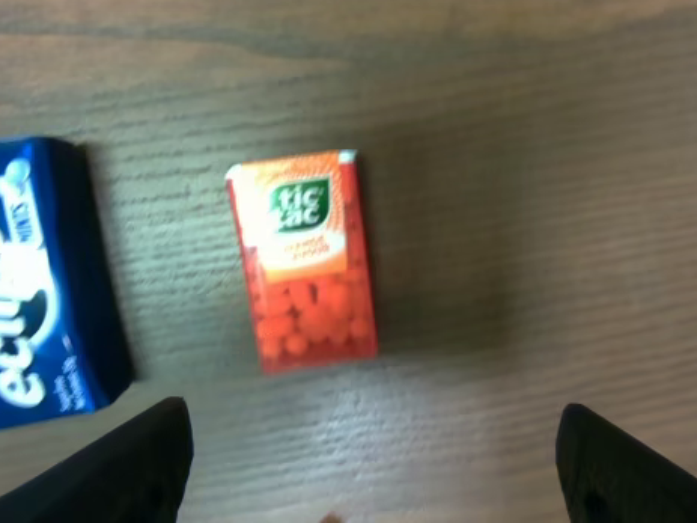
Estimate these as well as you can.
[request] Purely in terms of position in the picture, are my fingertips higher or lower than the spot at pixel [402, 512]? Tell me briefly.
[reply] In the picture, the fingertips appear higher than the spot at pixel [402, 512].
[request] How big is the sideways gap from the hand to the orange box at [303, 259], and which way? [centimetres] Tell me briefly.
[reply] Something like 2.0 cm left.
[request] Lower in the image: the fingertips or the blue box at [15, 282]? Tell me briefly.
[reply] In the image, the fingertips appear lower than the blue box at [15, 282].
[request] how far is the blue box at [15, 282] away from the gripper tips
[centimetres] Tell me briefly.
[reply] approx 10.5 cm
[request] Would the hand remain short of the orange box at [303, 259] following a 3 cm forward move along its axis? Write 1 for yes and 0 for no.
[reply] 1
